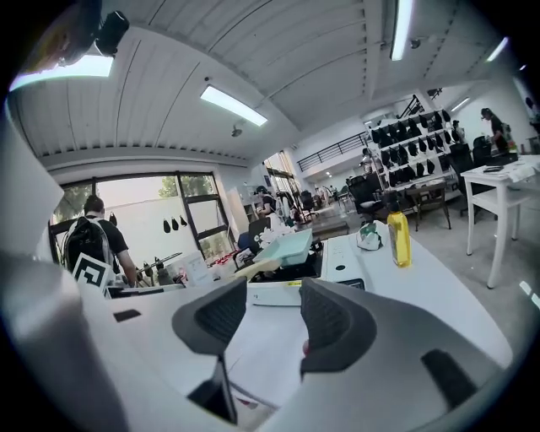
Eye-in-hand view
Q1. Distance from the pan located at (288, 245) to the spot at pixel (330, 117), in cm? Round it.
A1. 366 centimeters

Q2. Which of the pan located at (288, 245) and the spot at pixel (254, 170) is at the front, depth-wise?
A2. the pan located at (288, 245)

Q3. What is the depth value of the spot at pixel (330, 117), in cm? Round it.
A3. 259 centimeters

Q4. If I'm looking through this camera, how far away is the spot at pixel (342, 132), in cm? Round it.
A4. 399 centimeters

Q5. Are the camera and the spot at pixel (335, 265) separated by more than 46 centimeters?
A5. no

